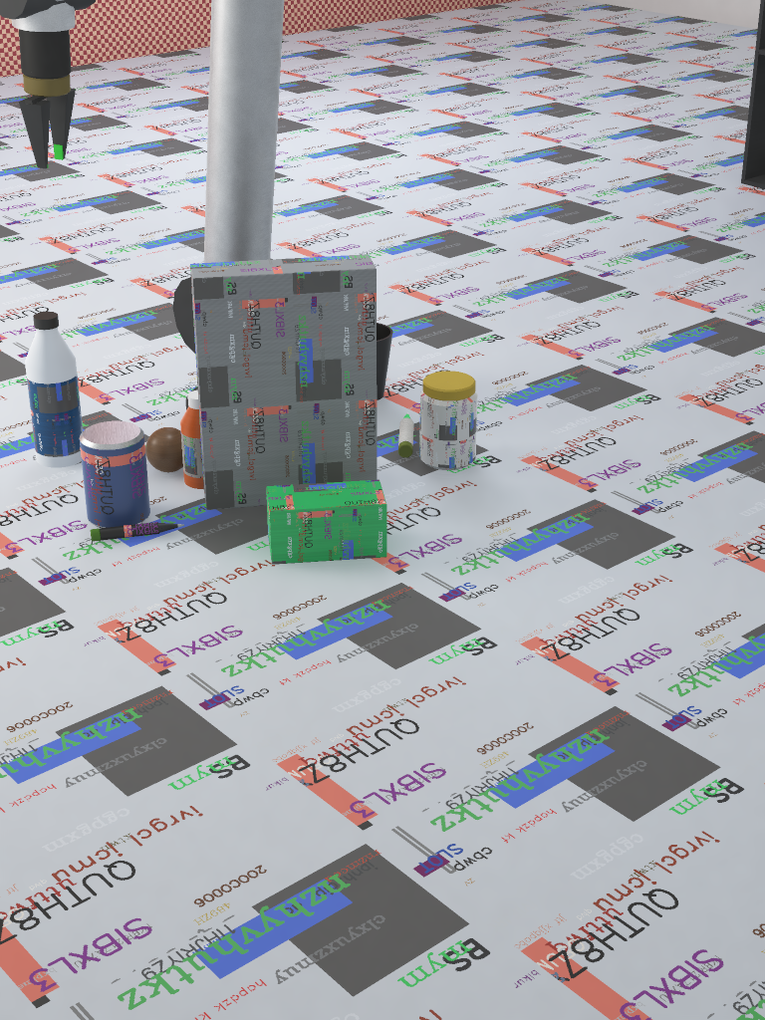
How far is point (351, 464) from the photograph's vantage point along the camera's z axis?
182.8cm

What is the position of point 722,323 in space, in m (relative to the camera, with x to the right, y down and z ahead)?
(0.534, -0.293, 2.393)

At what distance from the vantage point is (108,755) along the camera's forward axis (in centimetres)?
139.0

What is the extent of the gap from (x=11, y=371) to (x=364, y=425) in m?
0.669

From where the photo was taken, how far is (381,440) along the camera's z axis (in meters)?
2.000

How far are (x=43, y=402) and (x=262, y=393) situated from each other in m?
0.306

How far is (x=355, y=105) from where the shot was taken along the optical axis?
12.367 ft

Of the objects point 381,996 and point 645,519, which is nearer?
point 381,996

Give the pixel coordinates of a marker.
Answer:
[130, 530]

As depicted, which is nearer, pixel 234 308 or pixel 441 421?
pixel 234 308

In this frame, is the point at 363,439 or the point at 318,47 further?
the point at 318,47

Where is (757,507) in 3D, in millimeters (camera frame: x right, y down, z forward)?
(450, -3, 1829)

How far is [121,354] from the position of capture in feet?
7.471

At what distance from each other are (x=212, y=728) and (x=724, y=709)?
0.486m

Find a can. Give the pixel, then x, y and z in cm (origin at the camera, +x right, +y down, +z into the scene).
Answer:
[115,474], at (-30.6, -4.0, 174.2)

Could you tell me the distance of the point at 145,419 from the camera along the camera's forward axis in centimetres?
206.1

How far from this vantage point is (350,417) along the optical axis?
180.0 centimetres

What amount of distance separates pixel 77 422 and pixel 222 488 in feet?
0.779

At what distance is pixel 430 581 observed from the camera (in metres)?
1.672
